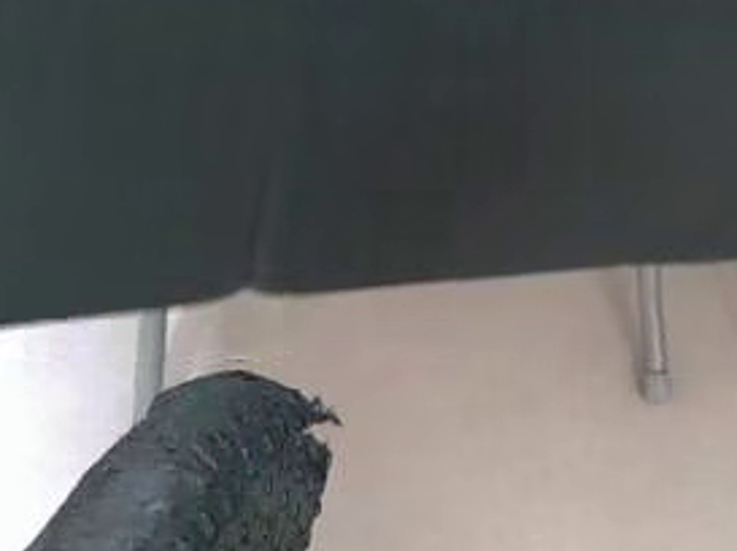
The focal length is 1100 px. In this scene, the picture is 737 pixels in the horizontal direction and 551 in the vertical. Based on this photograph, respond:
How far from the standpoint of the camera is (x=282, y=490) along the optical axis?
0.293 ft

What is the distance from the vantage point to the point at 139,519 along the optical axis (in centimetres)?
7.1

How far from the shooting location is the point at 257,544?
0.273 ft

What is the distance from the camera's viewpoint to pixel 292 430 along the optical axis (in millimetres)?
94

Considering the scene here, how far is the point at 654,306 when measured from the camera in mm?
1073

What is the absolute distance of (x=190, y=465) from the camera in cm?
7.9

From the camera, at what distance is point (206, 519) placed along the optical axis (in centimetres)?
7.4
